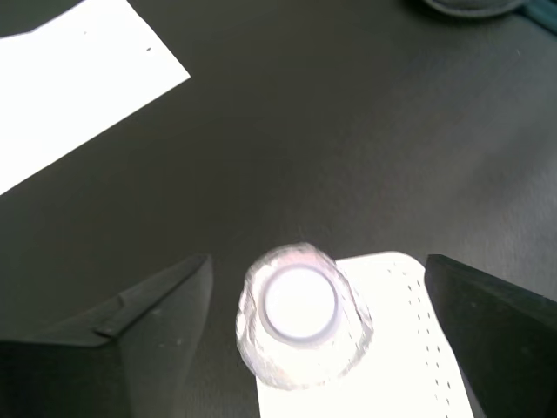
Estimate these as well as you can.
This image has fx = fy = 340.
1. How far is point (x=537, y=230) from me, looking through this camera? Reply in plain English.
In camera coordinates, point (x=537, y=230) has a depth of 31.8 centimetres.
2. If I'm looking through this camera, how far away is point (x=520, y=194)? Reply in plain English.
Seen from the camera, point (x=520, y=194) lies at a depth of 33.2 centimetres.
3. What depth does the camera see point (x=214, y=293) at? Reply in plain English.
From the lens, point (x=214, y=293) is about 31.8 centimetres away.
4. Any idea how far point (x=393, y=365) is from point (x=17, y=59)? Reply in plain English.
Straight-line distance, point (x=393, y=365) to point (x=17, y=59): 57.9 centimetres.
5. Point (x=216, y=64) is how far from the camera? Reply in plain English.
From the lens, point (x=216, y=64) is about 42.0 centimetres away.
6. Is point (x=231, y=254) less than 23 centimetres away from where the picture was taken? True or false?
false
